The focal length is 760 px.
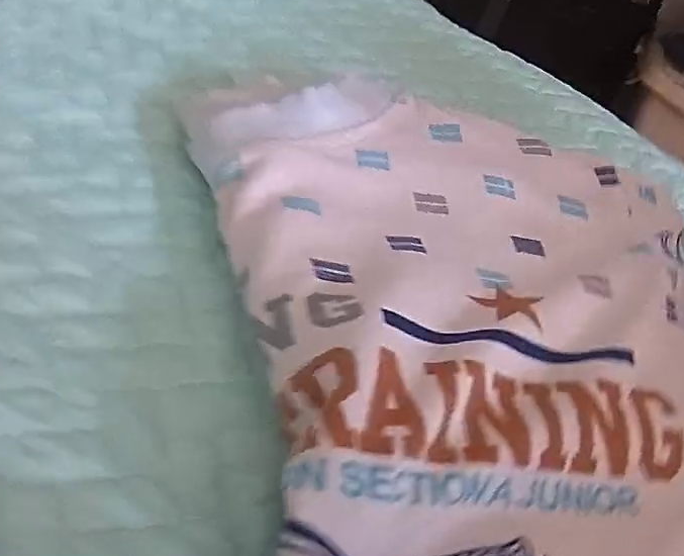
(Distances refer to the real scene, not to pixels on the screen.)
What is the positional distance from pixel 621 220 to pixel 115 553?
9.20 inches

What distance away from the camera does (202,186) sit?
0.263 meters

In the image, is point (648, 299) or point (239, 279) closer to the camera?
point (239, 279)

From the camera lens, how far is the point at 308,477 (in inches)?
6.65

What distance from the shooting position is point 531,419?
0.669ft

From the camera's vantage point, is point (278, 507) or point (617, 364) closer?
point (278, 507)

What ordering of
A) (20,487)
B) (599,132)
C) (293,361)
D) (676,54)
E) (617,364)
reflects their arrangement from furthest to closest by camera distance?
(676,54) > (599,132) > (617,364) > (293,361) > (20,487)

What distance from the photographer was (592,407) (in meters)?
0.215

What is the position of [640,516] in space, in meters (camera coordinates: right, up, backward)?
(0.088, -0.063, -0.197)

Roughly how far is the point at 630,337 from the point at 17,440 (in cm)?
19.5

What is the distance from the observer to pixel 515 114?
38.0cm

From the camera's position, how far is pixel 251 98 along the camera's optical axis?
29.1cm

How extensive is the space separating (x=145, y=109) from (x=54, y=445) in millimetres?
157

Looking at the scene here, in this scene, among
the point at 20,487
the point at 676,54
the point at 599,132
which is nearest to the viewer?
the point at 20,487

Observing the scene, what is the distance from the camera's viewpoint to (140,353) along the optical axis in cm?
20.2

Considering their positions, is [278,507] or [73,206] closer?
[278,507]

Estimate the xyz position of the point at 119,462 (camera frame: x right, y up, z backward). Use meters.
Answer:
(-0.055, -0.045, -0.176)

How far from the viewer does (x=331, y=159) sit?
0.879 ft

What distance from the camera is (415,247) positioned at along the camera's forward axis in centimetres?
24.7

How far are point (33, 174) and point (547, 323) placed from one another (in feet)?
0.580

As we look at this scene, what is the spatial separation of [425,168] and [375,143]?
21 millimetres

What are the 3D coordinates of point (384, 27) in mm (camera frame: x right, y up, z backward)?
(27, 140, -404)

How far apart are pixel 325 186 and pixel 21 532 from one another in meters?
0.152
